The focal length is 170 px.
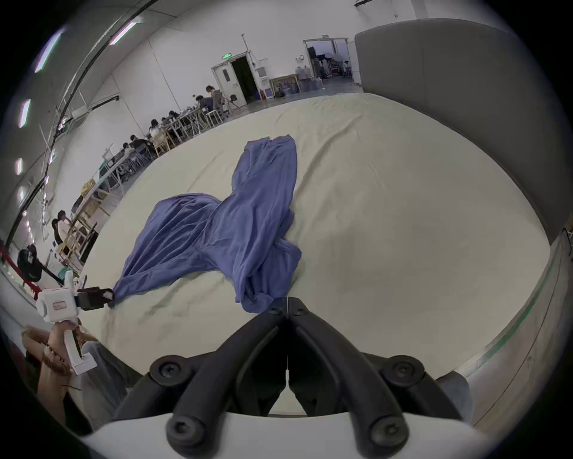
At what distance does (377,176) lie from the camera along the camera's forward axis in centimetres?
30.5

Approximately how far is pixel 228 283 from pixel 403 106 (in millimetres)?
1078

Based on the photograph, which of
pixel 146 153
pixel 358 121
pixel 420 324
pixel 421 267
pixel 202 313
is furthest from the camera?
pixel 146 153

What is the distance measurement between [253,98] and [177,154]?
687.3cm

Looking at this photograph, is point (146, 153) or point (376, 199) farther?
point (146, 153)

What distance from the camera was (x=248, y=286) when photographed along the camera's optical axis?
210 mm

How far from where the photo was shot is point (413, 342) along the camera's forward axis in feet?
0.426

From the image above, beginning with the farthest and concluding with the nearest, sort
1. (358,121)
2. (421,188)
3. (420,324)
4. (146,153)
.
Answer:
(146,153), (358,121), (421,188), (420,324)

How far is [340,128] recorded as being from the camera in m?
0.495

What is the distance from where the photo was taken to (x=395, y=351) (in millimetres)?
132

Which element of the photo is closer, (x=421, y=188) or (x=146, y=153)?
(x=421, y=188)

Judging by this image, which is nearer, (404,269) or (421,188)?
(404,269)

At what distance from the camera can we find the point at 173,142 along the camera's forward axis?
4.313 metres

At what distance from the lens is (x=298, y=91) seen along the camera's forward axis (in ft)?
15.656

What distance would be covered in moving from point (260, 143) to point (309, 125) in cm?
20.9

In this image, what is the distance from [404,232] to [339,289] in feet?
0.440

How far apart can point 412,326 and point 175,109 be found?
871.0 centimetres

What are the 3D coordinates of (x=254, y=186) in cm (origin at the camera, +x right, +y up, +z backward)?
(-6.9, 9.4, -35.1)

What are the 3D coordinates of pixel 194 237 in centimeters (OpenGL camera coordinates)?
(-18.8, -1.6, -31.6)

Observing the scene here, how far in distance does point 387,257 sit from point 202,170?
0.617m

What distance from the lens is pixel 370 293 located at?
7.21 inches

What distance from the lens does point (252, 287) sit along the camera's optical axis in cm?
21.4

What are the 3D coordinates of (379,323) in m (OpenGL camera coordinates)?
(0.108, -0.108, -0.158)
